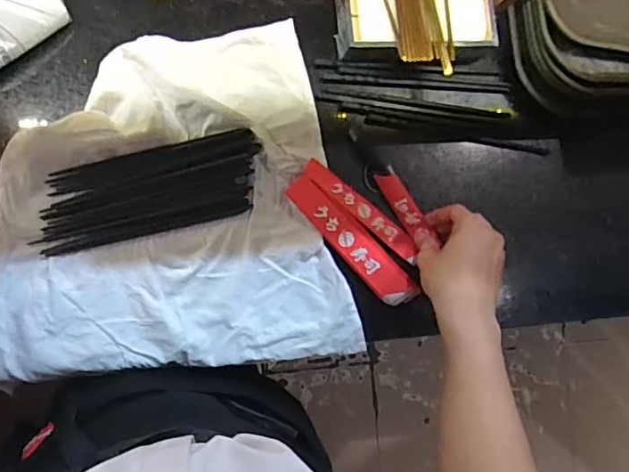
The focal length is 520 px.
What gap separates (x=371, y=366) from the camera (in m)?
1.465

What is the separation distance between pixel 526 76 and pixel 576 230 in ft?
0.641

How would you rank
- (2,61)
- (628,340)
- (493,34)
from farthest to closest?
(628,340) > (493,34) > (2,61)

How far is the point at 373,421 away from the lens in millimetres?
1448

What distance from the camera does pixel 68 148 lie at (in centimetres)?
49.6

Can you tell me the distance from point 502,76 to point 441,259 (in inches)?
10.97

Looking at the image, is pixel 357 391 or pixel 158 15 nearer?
pixel 158 15

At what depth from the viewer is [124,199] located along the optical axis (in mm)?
523

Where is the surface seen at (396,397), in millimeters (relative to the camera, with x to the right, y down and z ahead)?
(220, 451, 1454)

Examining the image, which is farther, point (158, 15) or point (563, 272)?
point (563, 272)

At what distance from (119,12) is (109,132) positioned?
153mm

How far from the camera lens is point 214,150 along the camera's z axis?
0.556 meters

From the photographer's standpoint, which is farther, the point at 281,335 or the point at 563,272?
the point at 563,272

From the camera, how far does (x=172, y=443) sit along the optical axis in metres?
0.344

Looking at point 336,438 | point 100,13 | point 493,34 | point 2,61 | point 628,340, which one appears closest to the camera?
point 2,61

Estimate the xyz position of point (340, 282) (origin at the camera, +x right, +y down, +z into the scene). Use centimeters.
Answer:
(2.7, 5.2, 57.7)

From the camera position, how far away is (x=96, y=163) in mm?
517

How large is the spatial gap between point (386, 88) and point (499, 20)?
0.165 metres

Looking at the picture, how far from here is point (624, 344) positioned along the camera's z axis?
1.759 m

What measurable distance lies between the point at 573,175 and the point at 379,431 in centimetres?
100.1

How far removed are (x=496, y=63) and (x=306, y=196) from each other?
0.298m

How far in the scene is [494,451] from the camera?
0.423 m

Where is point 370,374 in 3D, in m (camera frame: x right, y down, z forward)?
(0.150, 0.388, 1.455)
